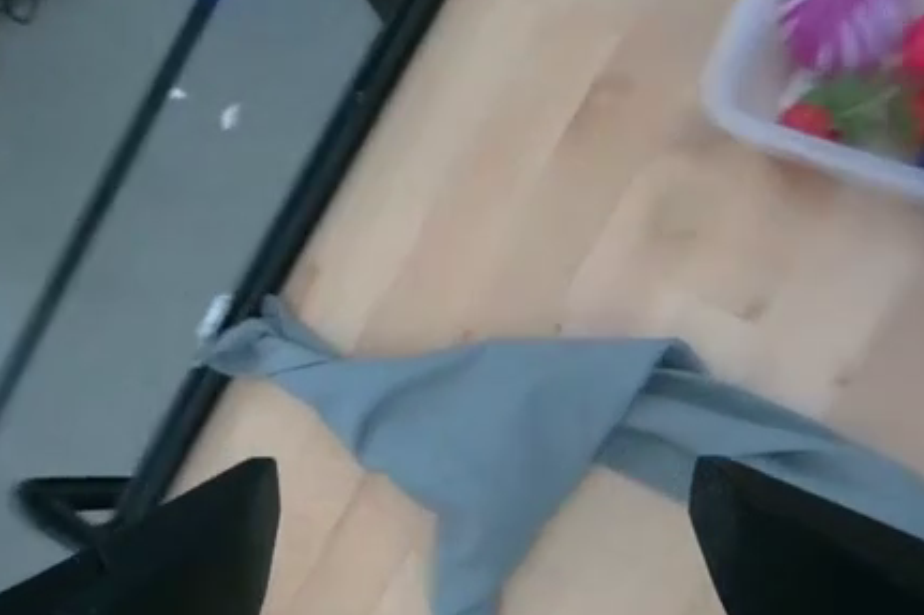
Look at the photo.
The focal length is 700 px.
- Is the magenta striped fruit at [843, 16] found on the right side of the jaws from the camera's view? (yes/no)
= yes
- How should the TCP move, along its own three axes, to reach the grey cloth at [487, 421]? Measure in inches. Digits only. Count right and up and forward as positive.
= (0.7, -3.2, 8.4)
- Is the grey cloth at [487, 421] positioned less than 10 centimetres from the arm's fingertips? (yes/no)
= no
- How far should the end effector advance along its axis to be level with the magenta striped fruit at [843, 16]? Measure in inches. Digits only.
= 9.9
